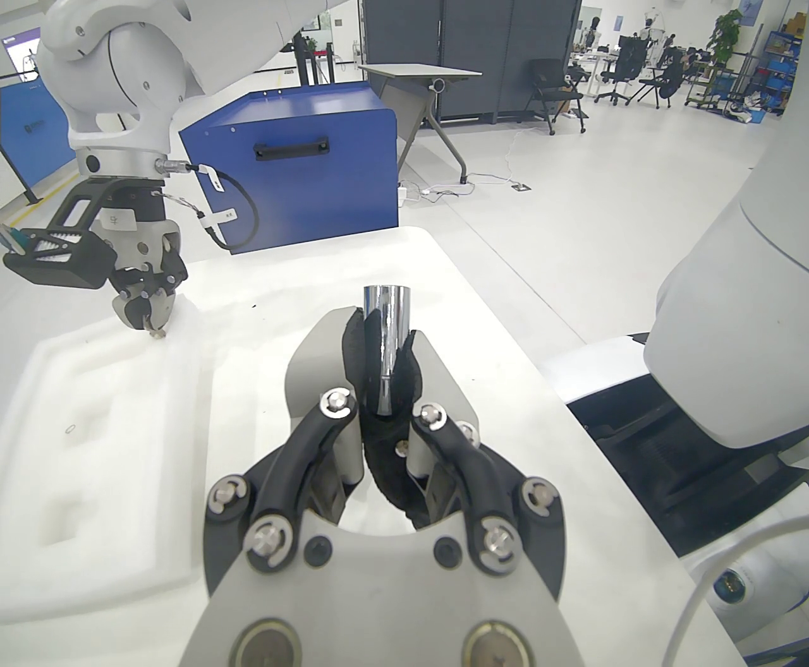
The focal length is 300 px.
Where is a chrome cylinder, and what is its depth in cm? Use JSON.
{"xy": [386, 304], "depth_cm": 12.3}
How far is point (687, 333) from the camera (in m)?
0.294
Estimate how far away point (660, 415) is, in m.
0.602
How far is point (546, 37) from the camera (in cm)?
336.4
